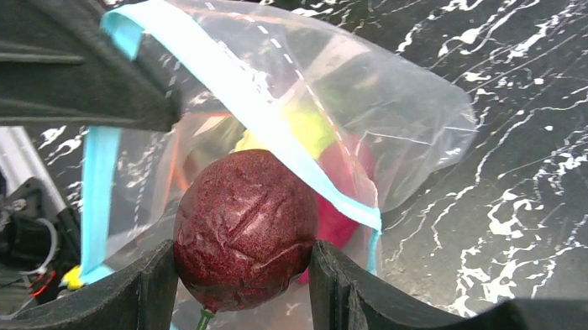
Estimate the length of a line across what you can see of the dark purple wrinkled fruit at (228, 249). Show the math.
Real size ~ 5.0 cm
Endpoints: (185, 192), (267, 300)
Apparent size = sqrt((267 - 185)**2 + (300 - 192)**2) = 136 px
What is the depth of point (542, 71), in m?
0.337
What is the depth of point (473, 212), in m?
0.319
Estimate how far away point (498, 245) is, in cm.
30.6
